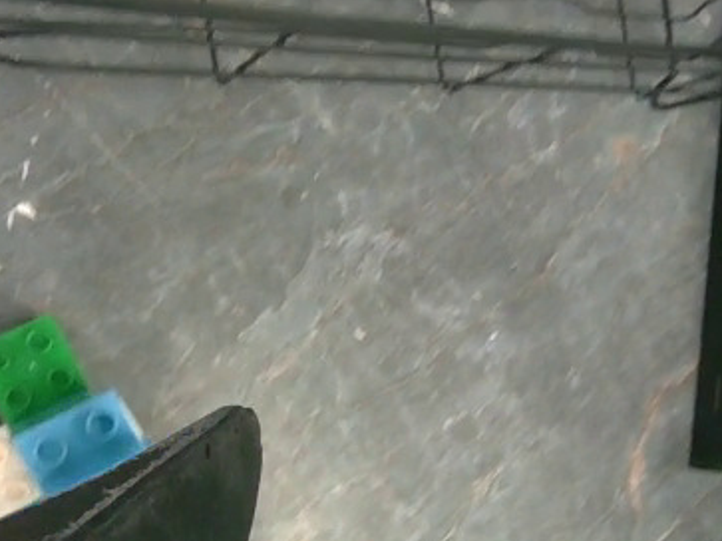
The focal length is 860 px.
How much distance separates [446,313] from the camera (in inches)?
18.24

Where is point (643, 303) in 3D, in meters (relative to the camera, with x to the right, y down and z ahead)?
(0.177, 0.020, 0.518)

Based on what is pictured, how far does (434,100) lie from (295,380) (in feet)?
0.554

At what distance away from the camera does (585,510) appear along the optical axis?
1.594ft

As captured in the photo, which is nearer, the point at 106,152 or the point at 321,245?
the point at 106,152

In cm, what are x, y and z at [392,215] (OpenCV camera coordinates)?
(1.8, -2.8, 45.7)

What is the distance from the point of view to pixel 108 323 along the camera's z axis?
39.9 cm

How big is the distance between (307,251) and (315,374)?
6.1 centimetres

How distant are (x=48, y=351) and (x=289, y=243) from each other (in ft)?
0.411

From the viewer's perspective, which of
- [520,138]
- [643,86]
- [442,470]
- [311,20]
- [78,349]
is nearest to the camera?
[78,349]

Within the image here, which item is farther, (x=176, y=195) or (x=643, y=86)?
(x=643, y=86)

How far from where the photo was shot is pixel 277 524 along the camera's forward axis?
0.418m

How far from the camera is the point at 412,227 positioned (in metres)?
0.461

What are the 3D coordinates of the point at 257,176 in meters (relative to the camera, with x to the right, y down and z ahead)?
(-0.047, -0.045, 0.432)

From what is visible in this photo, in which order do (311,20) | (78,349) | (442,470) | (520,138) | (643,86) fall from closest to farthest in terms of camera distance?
(78,349), (311,20), (442,470), (520,138), (643,86)

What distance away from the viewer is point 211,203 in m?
0.422

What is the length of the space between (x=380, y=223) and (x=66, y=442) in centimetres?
21.8

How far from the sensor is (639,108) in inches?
20.93

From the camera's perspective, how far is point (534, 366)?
48.2cm

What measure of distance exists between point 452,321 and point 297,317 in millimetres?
86

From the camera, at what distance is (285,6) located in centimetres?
44.4

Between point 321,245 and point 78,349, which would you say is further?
point 321,245

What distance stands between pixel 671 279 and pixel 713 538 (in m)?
0.172
